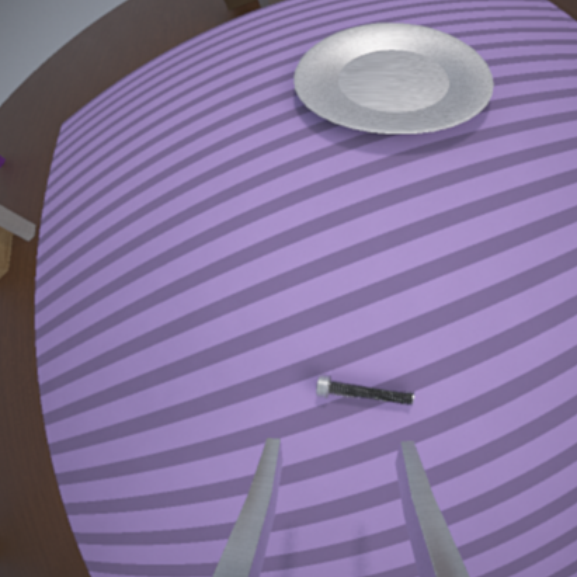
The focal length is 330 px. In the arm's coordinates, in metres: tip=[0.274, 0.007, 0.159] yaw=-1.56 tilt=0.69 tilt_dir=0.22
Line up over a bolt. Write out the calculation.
Bolt: pixel (354, 390)
Spot straight below the gripper: (362, 421)
Error right in the image ≈ -0.005 m
Error up in the image ≈ 0.020 m
Image right, in the arm's axes = (cos(yaw), sin(yaw)) = (cos(-1.56), sin(-1.56)) = (0.011, -1.000)
Image up, in the arm's axes = (-sin(yaw), cos(yaw)) = (1.000, 0.011)
Move = error right * image right + error up * image up = -0.005 * (0.011, -1.000) + 0.020 * (1.000, 0.011) = (0.020, 0.005) m
Goal = tip + move = (0.274, 0.007) + (0.020, 0.005) = (0.294, 0.012) m
Length of the move = sqrt(0.020^2 + 0.005^2) = 0.021 m
Lined up before moving (within 0.02 m)? 0.021 >= 0.02, so no
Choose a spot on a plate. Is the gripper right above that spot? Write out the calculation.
Plate: pixel (393, 79)
Spot straight below the gripper: (362, 421)
Error right in the image ≈ 0.033 m
Error up in the image ≈ 0.307 m
Image right, in the arm's axes = (cos(yaw), sin(yaw)) = (cos(-1.56), sin(-1.56)) = (0.011, -1.000)
Image up, in the arm's axes = (-sin(yaw), cos(yaw)) = (1.000, 0.011)
Move = error right * image right + error up * image up = 0.033 * (0.011, -1.000) + 0.307 * (1.000, 0.011) = (0.307, -0.030) m
Goal = tip + move = (0.274, 0.007) + (0.307, -0.030) = (0.581, -0.023) m
Length of the move = sqrt(0.307^2 + (-0.030)^2) = 0.308 m
Lined up (within 0.02 m)? 0.308 >= 0.02, so no
